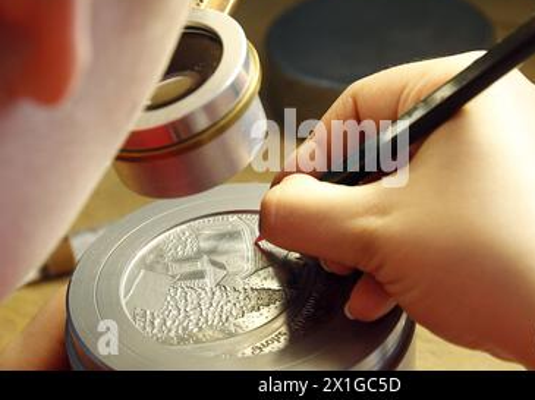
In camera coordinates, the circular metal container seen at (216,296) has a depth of 0.512 m.
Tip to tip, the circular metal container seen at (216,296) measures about 0.130 m.
